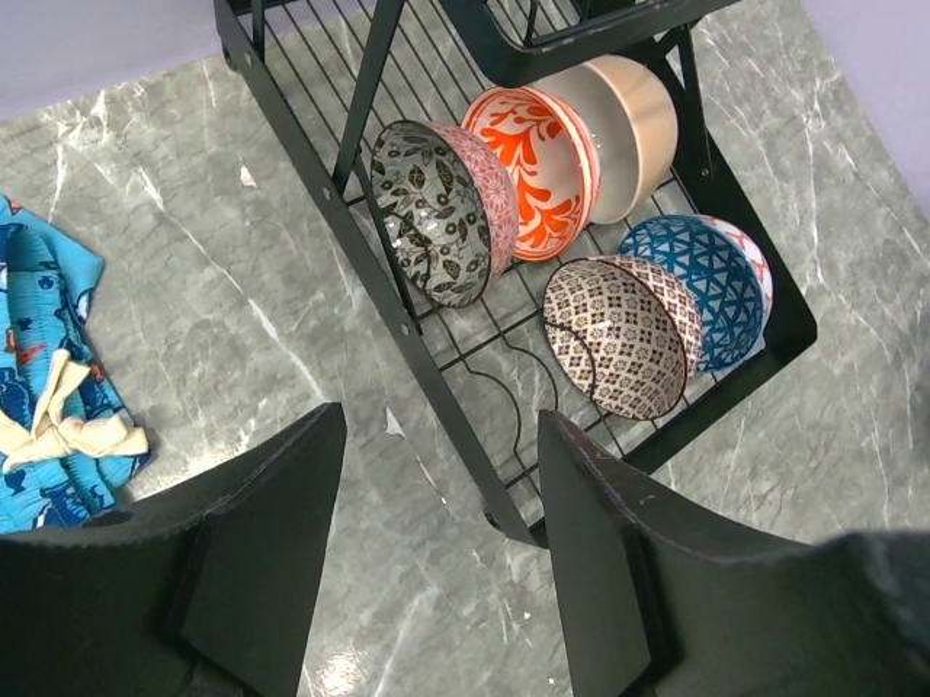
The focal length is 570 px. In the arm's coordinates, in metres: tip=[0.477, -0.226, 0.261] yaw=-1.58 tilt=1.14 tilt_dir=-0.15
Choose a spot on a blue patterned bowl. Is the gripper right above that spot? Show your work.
Blue patterned bowl: at (689, 247)
Going straight down, the gripper lands at: (344, 460)
Offset right in the picture ≈ 0.207 m
Offset up in the picture ≈ 0.140 m
Picture right, in the arm's axes = (cos(yaw), sin(yaw)) = (cos(-1.58), sin(-1.58)) = (-0.009, -1.000)
Picture up, in the arm's axes = (-sin(yaw), cos(yaw)) = (1.000, -0.009)
Move = offset right × picture right + offset up × picture up = 0.207 × (-0.009, -1.000) + 0.140 × (1.000, -0.009) = (0.138, -0.208) m
Goal = tip + move = (0.477, -0.226) + (0.138, -0.208) = (0.615, -0.434) m
Length of the move = √(0.138² + (-0.208)²) = 0.250 m
Lined up (within 0.02 m)? 0.250 ≥ 0.02, so no
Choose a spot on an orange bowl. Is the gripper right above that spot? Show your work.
Orange bowl: at (531, 129)
Going straight down, the gripper lands at: (344, 460)
Offset right in the picture ≈ 0.107 m
Offset up in the picture ≈ 0.226 m
Picture right, in the arm's axes = (cos(yaw), sin(yaw)) = (cos(-1.58), sin(-1.58)) = (-0.009, -1.000)
Picture up, in the arm's axes = (-sin(yaw), cos(yaw)) = (1.000, -0.009)
Move = offset right × picture right + offset up × picture up = 0.107 × (-0.009, -1.000) + 0.226 × (1.000, -0.009) = (0.225, -0.109) m
Goal = tip + move = (0.477, -0.226) + (0.225, -0.109) = (0.702, -0.335) m
Length of the move = √(0.225² + (-0.109)²) = 0.250 m
Lined up (within 0.02 m)? 0.250 ≥ 0.02, so no
